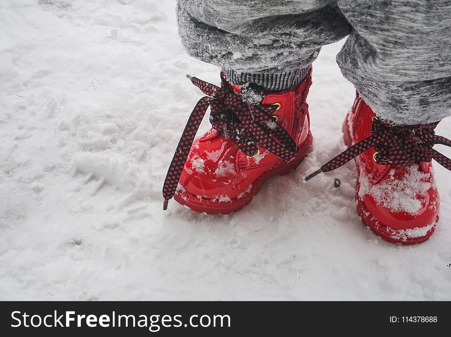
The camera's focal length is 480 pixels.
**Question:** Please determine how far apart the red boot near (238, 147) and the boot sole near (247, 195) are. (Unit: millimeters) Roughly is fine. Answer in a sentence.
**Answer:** The straight-line distance between the red boot near (238, 147) and the boot sole near (247, 195) is 46 millimeters.

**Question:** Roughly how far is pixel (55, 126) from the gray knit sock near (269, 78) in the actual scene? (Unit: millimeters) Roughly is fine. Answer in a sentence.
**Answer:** As the crow flies, pixel (55, 126) to the gray knit sock near (269, 78) is 249 millimeters.

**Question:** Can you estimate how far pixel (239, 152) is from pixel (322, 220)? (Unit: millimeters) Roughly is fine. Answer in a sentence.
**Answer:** From pixel (322, 220) to pixel (239, 152) it is 101 millimeters.

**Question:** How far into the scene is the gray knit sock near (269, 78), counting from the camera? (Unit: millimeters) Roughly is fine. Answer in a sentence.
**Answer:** Looking through the camera, the gray knit sock near (269, 78) is about 399 millimeters away.

